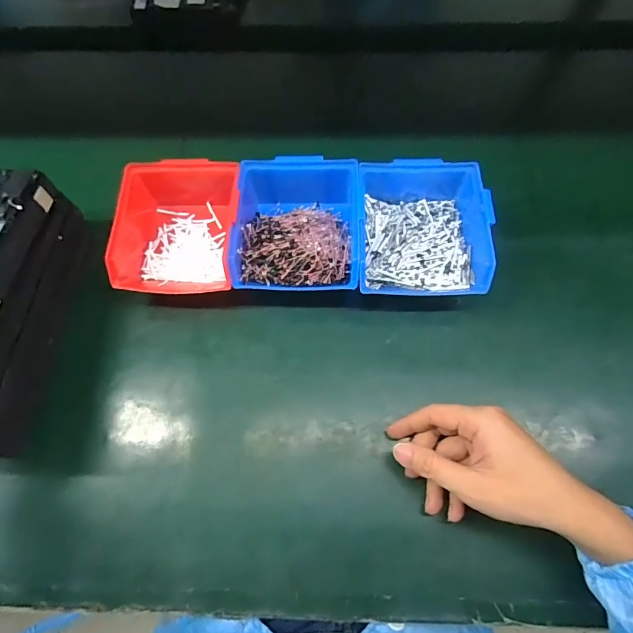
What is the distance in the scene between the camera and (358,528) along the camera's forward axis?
343mm

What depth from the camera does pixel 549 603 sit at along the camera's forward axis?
31.4 cm

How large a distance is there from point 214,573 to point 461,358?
0.950 feet

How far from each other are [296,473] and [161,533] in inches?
4.85

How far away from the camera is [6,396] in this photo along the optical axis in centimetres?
34.8

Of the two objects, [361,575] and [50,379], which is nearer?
[361,575]

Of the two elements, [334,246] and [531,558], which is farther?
[334,246]

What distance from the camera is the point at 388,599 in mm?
320

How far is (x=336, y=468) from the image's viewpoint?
1.187 feet

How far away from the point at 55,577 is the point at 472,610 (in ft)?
1.13

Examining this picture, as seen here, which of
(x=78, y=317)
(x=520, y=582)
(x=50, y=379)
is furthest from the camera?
(x=78, y=317)

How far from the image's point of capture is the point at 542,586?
0.32 m

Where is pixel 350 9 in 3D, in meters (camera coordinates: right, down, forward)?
(0.091, -0.818, 1.070)

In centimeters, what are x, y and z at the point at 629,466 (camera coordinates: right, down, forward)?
(27.6, 13.2, 35.3)

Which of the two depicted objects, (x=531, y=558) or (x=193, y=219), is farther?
(x=193, y=219)

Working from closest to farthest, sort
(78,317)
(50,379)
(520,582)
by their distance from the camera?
(520,582)
(50,379)
(78,317)

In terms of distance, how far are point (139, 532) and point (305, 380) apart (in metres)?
0.19

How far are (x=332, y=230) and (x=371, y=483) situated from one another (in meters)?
0.25

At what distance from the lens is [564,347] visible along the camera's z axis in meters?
0.40

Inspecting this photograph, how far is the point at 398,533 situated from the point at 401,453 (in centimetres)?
7.2

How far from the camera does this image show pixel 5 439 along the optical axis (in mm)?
347

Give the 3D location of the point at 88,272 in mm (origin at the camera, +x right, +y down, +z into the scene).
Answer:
(-251, -49, 443)

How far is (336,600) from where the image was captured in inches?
12.63
